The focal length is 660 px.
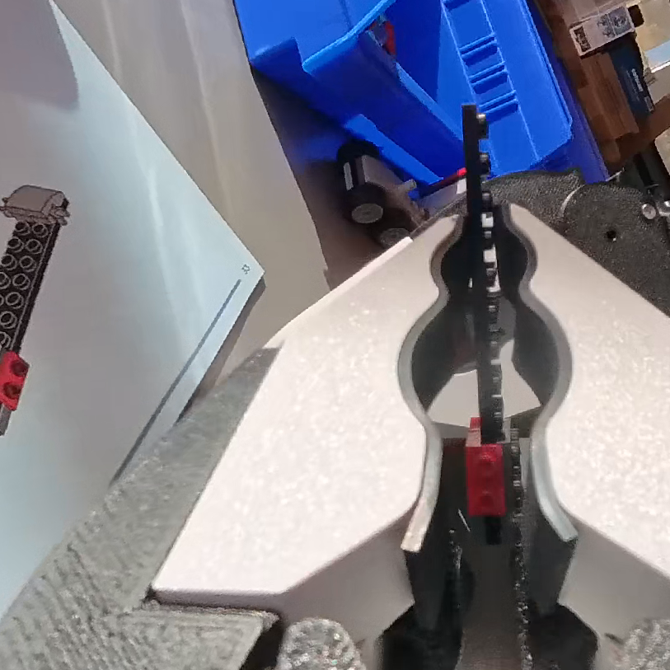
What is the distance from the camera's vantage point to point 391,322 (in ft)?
0.33

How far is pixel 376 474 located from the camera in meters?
0.08

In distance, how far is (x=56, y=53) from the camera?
19.4 cm

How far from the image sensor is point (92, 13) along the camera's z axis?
21.5 centimetres

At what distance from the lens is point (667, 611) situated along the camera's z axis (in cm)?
6.0

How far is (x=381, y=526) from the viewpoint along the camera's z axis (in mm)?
72

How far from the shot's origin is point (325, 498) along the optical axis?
0.08m

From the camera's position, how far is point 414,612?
0.586 feet

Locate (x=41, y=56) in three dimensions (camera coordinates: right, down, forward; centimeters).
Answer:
(-7.3, -7.3, 19.0)

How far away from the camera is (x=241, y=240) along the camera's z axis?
23.5 cm

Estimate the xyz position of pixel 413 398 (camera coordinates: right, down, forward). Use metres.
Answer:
(0.011, 0.008, 0.087)
